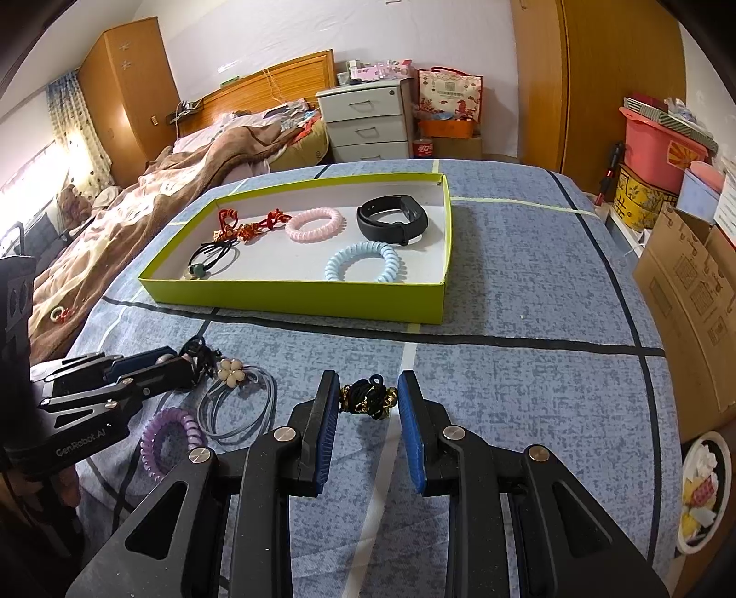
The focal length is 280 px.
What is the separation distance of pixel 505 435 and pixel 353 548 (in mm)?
86

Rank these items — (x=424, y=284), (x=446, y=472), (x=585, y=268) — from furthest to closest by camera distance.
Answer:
1. (x=585, y=268)
2. (x=424, y=284)
3. (x=446, y=472)

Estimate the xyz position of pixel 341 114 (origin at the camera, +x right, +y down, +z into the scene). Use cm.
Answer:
(-11.3, -90.0, 108.1)

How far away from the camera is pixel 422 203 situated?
0.25 metres

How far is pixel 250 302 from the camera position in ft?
0.61

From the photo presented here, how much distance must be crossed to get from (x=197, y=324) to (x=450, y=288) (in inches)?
7.60

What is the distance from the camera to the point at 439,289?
140 mm

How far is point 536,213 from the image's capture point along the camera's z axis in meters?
0.22

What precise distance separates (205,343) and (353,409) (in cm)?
12.8

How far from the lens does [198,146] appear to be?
4.490 ft

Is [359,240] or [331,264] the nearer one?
[331,264]

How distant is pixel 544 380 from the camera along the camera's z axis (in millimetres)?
124

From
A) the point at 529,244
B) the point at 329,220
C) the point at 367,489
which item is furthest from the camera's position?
the point at 329,220

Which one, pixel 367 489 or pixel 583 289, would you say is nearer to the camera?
pixel 367 489

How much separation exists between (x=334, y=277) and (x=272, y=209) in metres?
0.16

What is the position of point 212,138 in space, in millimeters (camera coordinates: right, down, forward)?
(-929, -1037, 1301)

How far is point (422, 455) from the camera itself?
0.233 ft

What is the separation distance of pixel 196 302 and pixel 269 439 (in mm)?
178

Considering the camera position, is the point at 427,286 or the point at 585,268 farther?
the point at 585,268

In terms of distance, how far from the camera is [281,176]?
0.38 meters

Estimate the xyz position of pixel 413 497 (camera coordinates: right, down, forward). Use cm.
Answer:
(2.1, 8.2, 10.2)

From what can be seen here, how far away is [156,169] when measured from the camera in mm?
1391

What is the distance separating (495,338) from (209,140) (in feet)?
6.34
